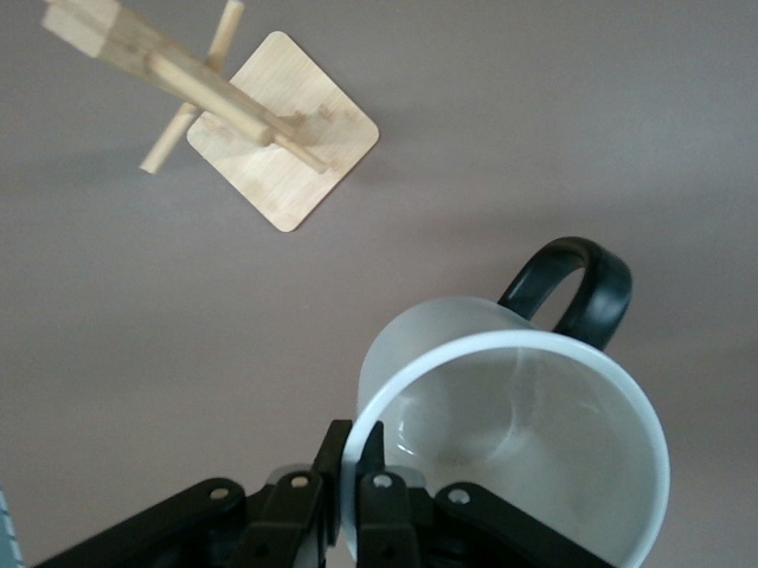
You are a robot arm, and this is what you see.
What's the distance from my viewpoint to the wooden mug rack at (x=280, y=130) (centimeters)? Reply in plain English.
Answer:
That's 45.7 cm.
